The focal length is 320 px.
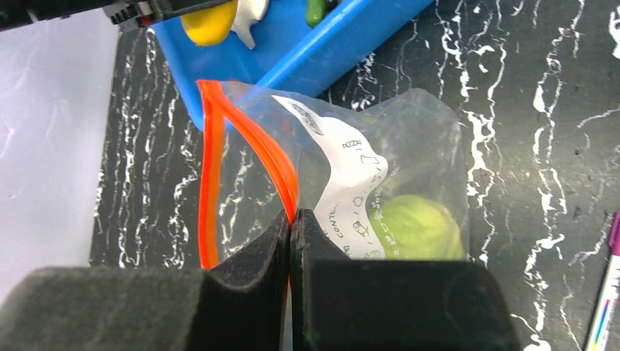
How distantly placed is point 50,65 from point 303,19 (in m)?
0.516

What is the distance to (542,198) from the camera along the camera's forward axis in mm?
304

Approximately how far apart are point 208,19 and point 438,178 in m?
0.285

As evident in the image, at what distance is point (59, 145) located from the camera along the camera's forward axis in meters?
0.629

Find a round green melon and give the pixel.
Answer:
[417, 227]

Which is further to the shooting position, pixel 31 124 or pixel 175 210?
pixel 31 124

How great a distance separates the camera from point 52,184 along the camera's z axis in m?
0.624

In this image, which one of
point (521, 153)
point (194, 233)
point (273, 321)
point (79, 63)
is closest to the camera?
point (273, 321)

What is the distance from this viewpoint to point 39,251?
0.618m

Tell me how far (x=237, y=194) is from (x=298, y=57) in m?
0.248

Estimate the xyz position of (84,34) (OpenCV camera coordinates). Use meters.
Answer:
(-0.468, -0.300, 0.649)

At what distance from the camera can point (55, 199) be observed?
2.070ft

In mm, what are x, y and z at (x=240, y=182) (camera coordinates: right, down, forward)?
(-106, 6, 481)

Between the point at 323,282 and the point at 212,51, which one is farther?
the point at 212,51

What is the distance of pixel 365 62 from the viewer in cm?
40.3

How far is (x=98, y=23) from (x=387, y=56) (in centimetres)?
64.3

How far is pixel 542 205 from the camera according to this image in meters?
0.304

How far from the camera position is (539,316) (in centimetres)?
29.7

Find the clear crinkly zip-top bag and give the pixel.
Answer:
[432, 140]
